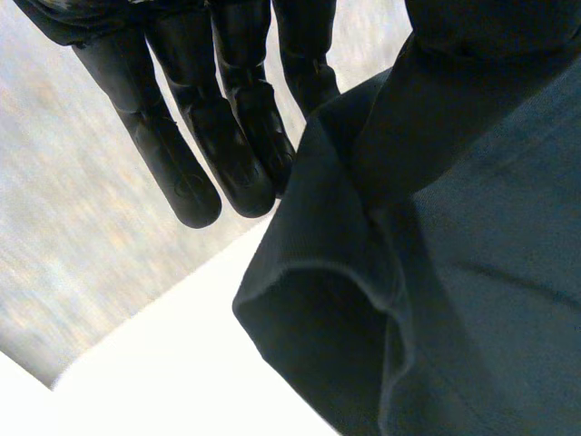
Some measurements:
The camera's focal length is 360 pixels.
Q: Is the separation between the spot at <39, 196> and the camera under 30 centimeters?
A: nope
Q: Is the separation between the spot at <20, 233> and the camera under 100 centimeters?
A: yep
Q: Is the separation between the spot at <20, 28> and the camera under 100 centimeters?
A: yep
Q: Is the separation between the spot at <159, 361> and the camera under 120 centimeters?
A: yep
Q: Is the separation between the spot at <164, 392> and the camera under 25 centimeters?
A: nope
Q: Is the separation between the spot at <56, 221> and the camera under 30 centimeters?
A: nope
